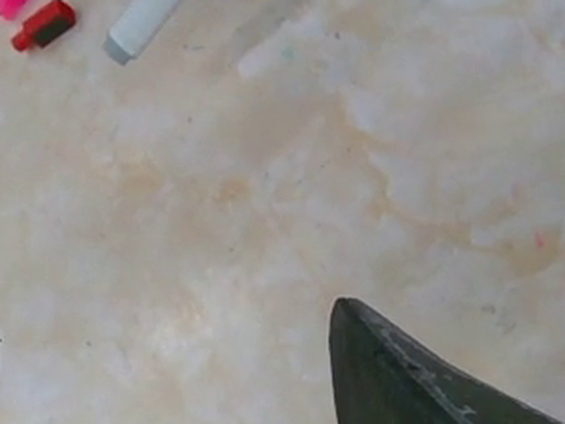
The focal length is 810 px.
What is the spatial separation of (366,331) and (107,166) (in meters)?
0.244

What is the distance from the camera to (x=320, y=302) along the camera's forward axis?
284 mm

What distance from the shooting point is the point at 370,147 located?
295 mm

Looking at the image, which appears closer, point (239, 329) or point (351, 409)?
point (351, 409)

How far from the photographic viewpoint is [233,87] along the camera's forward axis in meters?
0.331

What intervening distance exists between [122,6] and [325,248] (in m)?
0.167

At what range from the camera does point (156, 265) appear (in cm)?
32.1

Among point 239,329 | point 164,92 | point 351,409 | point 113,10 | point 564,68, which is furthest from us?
point 113,10

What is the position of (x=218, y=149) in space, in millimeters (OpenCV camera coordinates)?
(-26, -25, 325)

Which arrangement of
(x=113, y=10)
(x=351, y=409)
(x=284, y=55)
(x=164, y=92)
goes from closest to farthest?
(x=351, y=409)
(x=284, y=55)
(x=164, y=92)
(x=113, y=10)

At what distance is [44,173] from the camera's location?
368mm

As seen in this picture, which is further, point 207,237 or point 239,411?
point 207,237

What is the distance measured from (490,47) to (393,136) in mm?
44

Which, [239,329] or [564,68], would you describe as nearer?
[564,68]

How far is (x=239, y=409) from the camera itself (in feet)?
0.936

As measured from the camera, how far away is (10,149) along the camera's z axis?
0.384 meters

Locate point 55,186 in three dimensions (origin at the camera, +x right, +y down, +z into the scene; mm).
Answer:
(-104, -11, 361)

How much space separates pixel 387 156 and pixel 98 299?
131 mm

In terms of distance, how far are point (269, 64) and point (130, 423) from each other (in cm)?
15.0

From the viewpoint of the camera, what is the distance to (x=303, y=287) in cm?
28.9

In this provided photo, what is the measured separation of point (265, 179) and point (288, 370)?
0.073 meters

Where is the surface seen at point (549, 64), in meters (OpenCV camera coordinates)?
(0.085, -0.048, 0.274)

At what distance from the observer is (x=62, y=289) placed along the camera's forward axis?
0.340m
